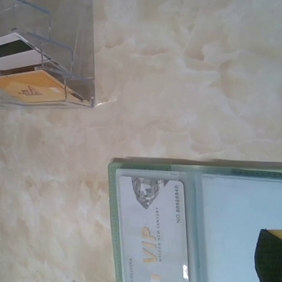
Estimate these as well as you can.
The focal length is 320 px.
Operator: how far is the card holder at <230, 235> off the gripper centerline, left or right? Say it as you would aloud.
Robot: right: eight centimetres
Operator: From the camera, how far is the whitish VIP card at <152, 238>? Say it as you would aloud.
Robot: twenty-three centimetres
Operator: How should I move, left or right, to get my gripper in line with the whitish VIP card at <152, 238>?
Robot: right
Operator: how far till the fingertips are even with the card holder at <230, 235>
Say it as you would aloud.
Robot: seven centimetres
